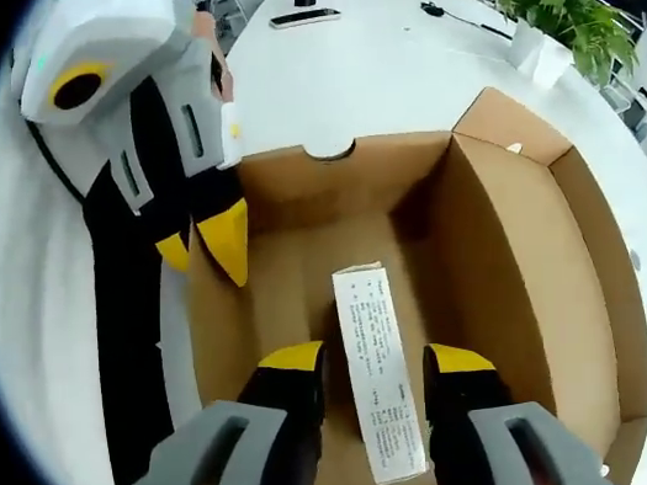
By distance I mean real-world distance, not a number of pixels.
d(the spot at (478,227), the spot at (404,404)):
104 mm
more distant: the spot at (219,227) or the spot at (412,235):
The spot at (412,235)
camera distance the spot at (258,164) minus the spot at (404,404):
32 mm
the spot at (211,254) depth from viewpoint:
136 mm
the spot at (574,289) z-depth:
110 mm
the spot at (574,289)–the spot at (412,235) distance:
137 mm
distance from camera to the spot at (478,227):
128 mm
